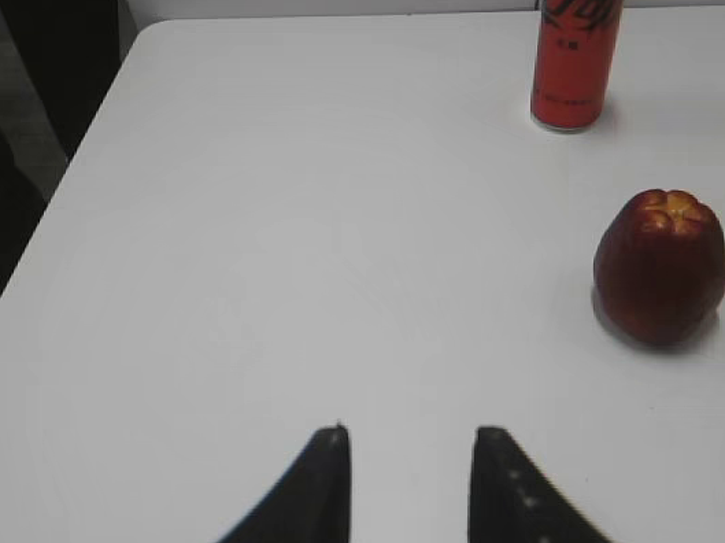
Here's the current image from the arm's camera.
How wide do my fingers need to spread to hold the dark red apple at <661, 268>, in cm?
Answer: 6.8 cm.
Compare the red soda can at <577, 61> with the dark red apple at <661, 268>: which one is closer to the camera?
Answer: The dark red apple.
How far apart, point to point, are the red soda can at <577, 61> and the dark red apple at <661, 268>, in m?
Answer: 0.194 m.
